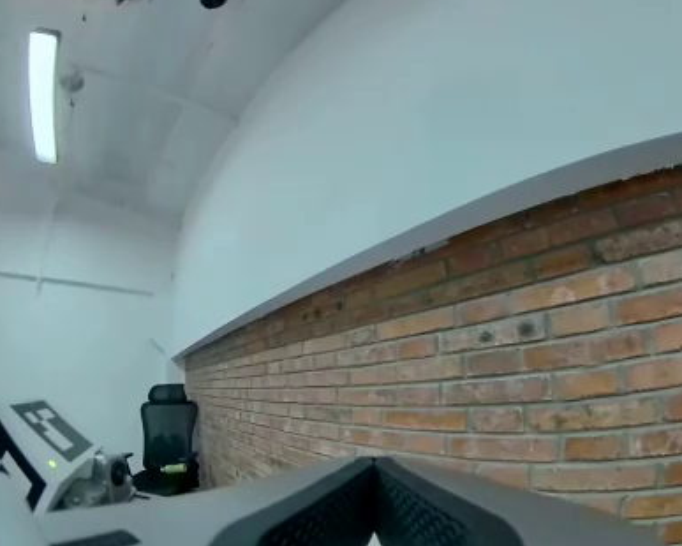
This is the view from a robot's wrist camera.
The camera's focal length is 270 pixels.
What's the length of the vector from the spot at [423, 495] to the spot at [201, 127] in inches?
~106 inches

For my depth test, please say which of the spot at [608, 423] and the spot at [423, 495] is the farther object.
the spot at [608, 423]

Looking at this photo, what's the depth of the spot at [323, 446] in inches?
~30 inches

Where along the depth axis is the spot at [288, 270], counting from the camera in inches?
~34 inches

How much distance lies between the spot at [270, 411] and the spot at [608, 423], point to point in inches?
~45 inches

